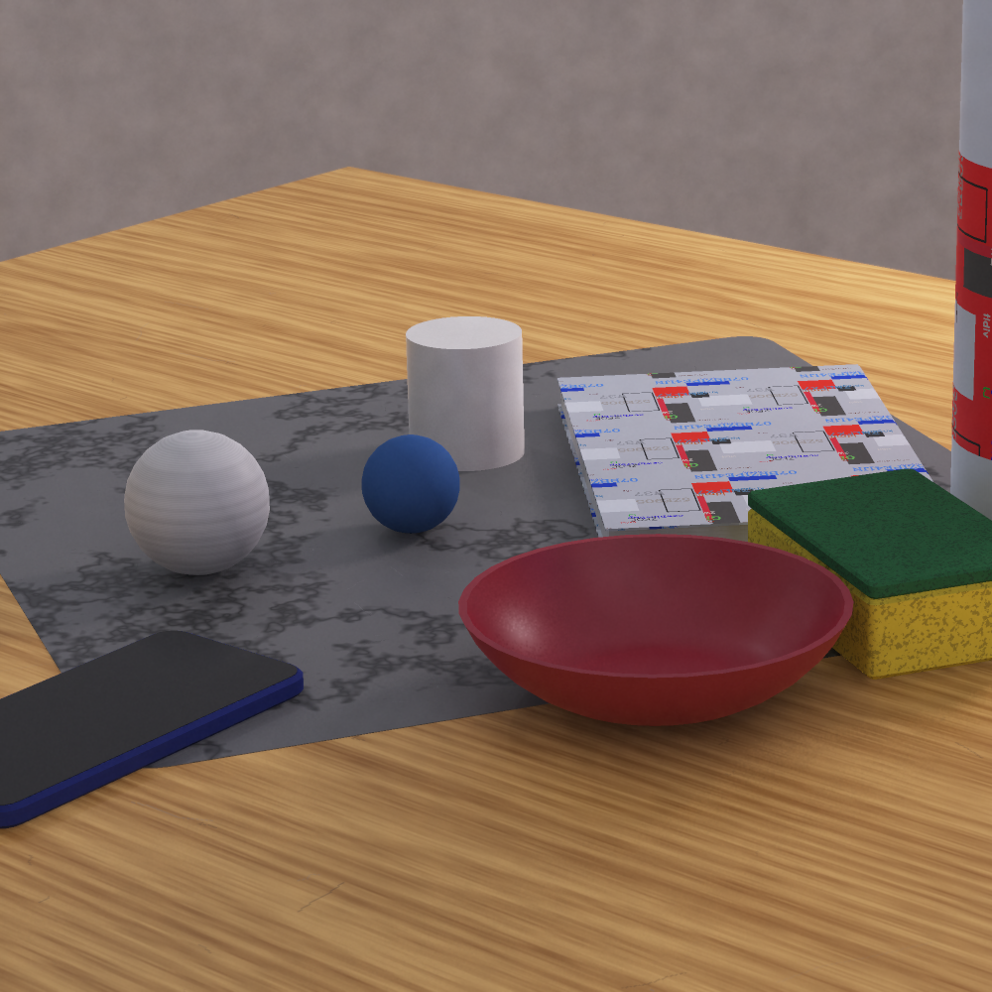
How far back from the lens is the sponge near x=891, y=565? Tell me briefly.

1.12 m or so.

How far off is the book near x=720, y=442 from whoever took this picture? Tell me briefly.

About 1.33 m from the camera.

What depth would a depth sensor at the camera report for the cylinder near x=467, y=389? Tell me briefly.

1.33 m, roughly.

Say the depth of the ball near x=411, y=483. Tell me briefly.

The camera is 1.25 m from the ball near x=411, y=483.

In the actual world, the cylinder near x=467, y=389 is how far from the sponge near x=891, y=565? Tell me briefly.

The distance is about 0.27 m.

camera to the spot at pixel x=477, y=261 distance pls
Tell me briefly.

Somewhere near 1.67 m.

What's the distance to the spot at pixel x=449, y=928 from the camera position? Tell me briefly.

Close to 0.95 m.

